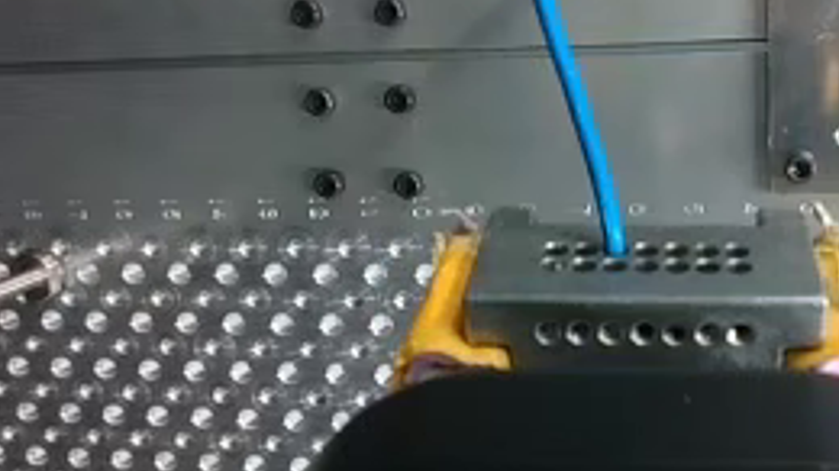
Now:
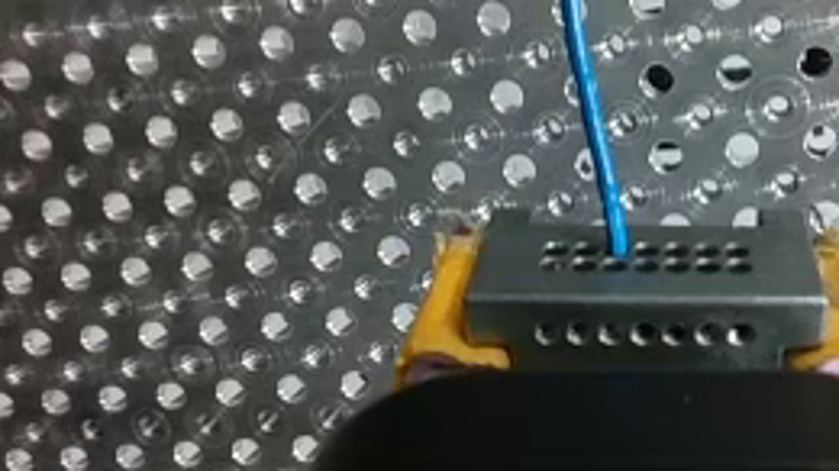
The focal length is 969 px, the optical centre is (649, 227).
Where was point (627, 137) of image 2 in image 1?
hidden
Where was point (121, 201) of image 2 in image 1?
[339, 371]
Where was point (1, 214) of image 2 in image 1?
[245, 369]
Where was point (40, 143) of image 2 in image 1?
[285, 323]
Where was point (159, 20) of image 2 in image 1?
[393, 252]
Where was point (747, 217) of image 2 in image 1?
hidden
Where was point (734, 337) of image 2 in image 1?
moved
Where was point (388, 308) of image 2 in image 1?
out of view
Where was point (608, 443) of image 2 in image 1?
on the gripper
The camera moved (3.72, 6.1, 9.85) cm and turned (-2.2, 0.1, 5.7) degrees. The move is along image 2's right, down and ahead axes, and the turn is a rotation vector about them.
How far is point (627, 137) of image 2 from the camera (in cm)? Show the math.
Same point in image 1: hidden, so can't triangulate
Depth by eye ≈ 26.3 cm
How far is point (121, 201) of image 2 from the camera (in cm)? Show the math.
Same point in image 1: (339, 371)
Lens distortion: small
Without the rotation = (339, 371) rotated by (2.2, -0.1, -5.7) degrees = (353, 363)
Parallax in x = 353 - 121 = 232 px
Pixels from centre = 353 - 649 = -296 px
Depth = (focal length * move right - pixels from centre * move ahead) / parallax = (969 * 3.72 - (-296) * 9.85) / 232 = (3604.68 - (-2915.6)) / 232 = 6520.28 / 232 = 28.1 cm
